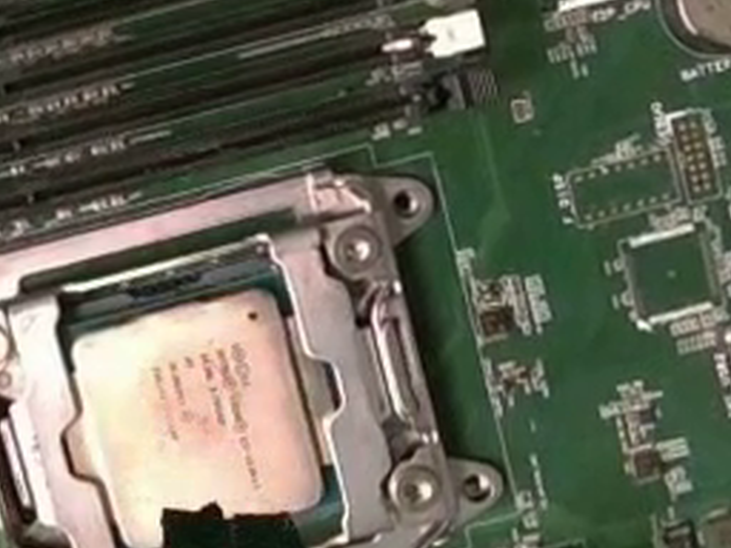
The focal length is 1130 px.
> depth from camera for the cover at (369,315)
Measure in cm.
21.3 cm
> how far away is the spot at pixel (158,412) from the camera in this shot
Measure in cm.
20.7 cm
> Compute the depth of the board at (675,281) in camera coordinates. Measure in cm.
22.8 cm
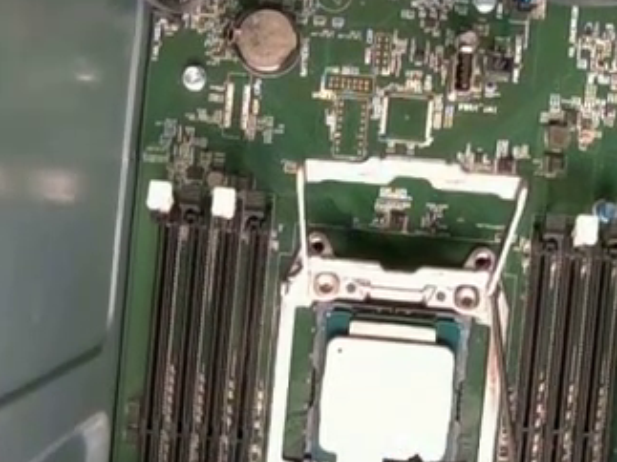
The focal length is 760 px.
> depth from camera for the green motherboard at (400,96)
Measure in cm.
25.1 cm
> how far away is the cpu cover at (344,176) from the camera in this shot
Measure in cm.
25.2 cm
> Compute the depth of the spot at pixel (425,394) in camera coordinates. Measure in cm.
24.6 cm
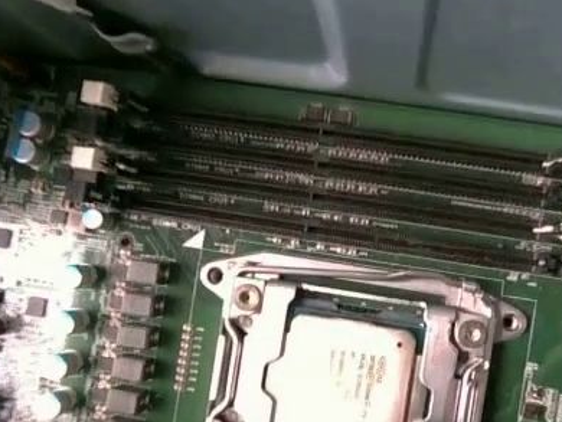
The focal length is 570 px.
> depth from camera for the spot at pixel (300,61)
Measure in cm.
17.9 cm
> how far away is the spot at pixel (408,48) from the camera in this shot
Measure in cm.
14.1 cm
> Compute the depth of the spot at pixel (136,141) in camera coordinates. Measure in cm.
19.2 cm
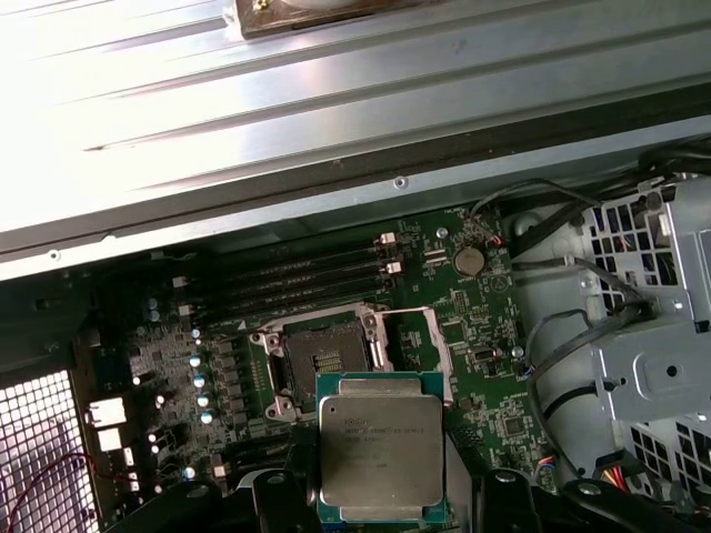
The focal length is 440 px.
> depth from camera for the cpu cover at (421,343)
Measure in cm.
31.5 cm
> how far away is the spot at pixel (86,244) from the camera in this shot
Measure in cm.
16.8 cm
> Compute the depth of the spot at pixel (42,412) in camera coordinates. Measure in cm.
25.9 cm
